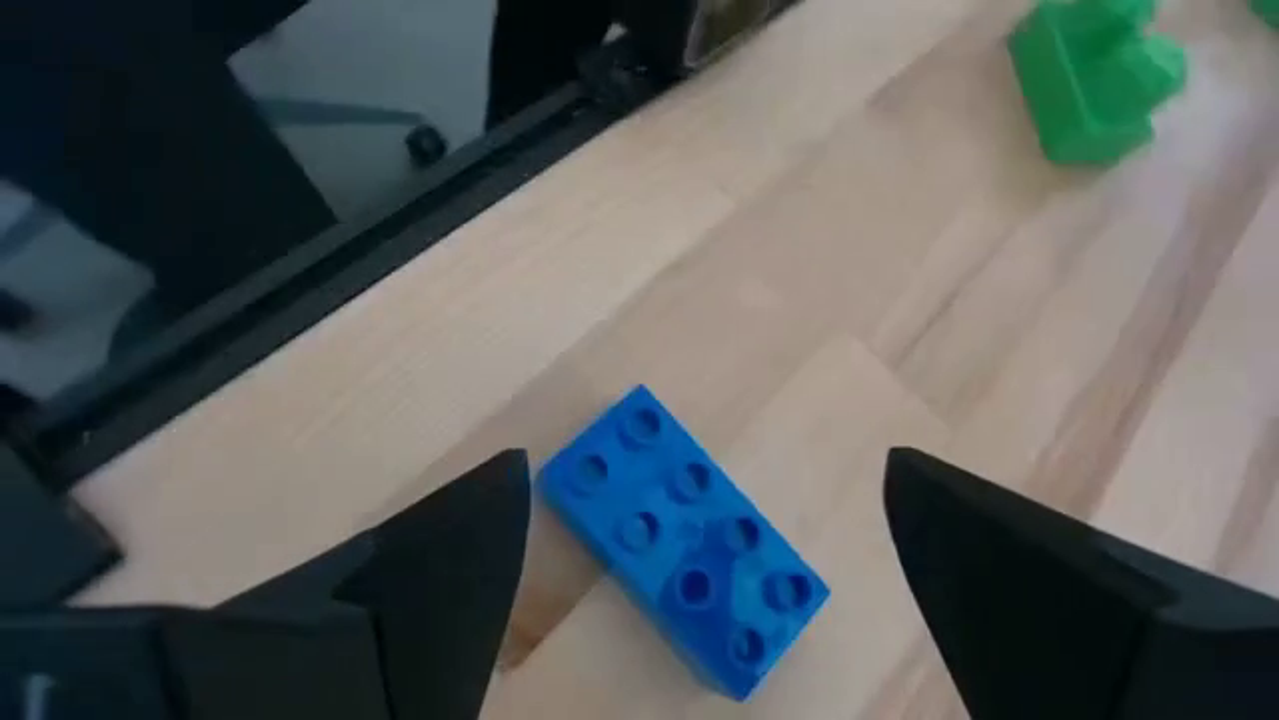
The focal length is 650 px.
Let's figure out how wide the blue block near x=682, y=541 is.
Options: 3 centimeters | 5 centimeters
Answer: 3 centimeters
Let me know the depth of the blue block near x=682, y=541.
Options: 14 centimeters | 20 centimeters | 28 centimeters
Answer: 14 centimeters
